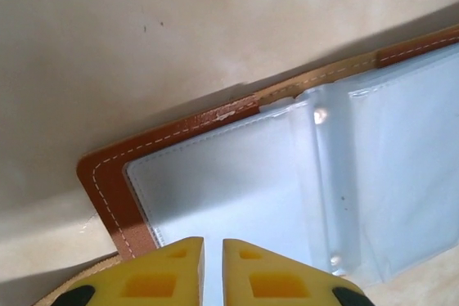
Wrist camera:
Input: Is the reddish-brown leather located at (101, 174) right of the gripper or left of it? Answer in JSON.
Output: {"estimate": "left"}
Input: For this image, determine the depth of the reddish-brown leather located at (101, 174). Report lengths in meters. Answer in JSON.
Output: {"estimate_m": 0.095}
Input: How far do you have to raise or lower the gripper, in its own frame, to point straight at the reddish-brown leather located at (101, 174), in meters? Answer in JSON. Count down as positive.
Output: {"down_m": -0.020}
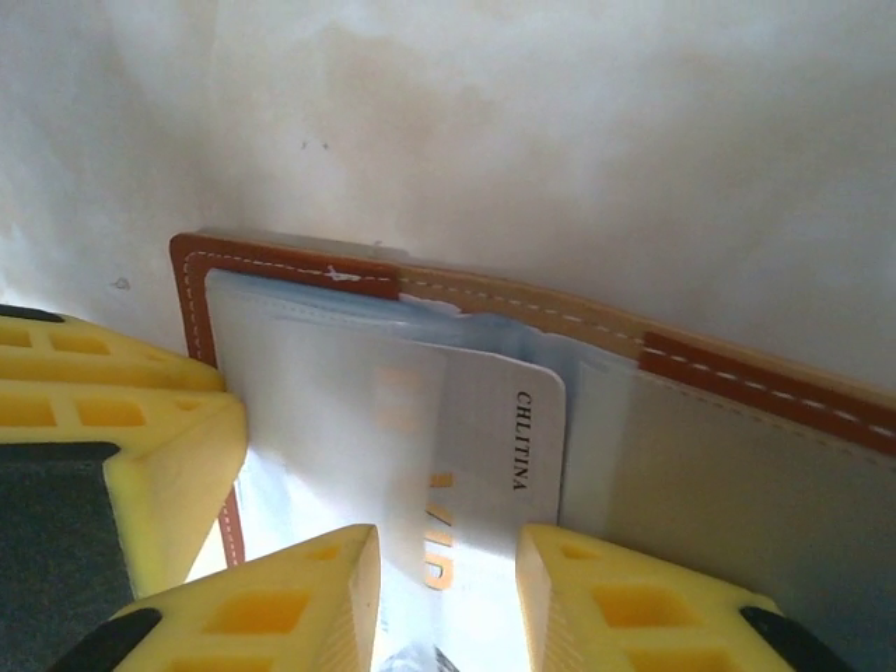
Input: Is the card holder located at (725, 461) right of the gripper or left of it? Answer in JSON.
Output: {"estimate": "right"}
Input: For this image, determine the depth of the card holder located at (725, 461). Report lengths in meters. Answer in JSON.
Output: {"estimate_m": 0.078}
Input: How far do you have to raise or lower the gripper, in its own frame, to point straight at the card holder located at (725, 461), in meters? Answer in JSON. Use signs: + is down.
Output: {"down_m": -0.023}
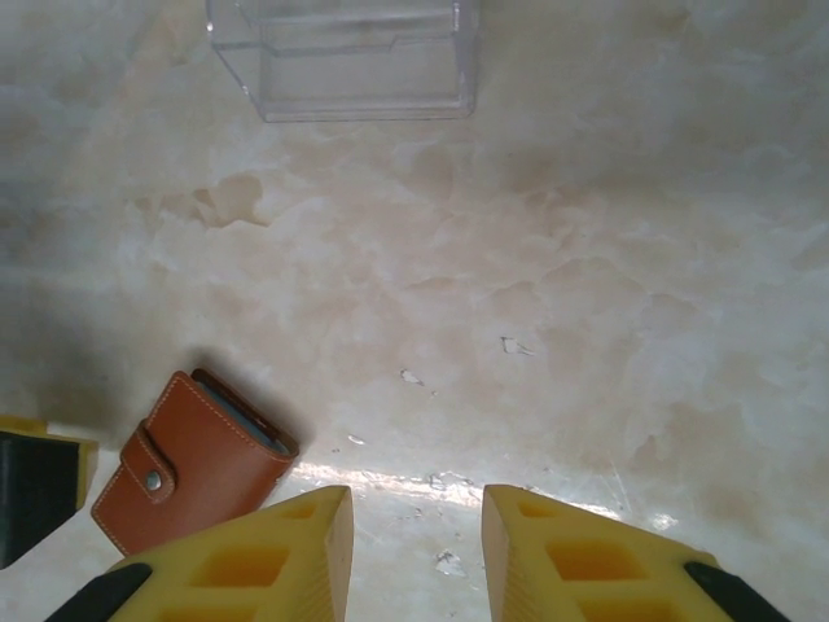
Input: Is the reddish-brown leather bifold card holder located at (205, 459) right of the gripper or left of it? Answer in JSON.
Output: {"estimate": "left"}
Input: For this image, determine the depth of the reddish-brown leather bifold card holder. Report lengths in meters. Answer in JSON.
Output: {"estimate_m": 0.251}
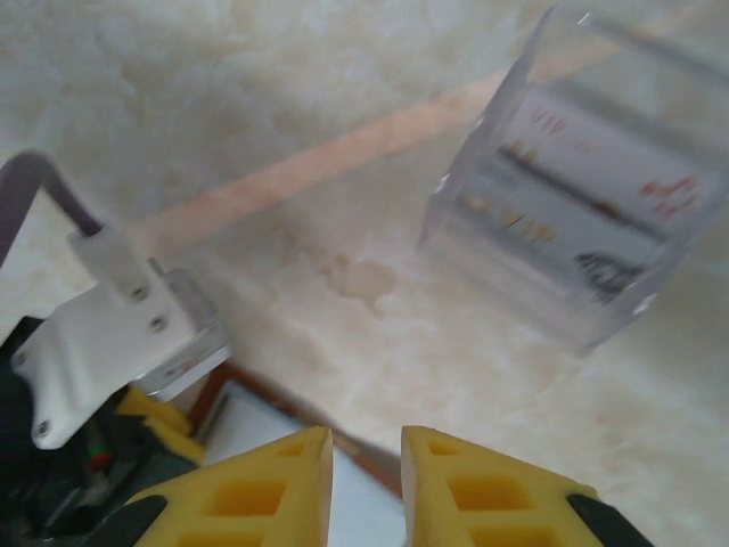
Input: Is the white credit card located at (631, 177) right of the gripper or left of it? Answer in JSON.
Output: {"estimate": "right"}
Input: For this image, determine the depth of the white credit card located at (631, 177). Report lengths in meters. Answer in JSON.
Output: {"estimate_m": 0.191}
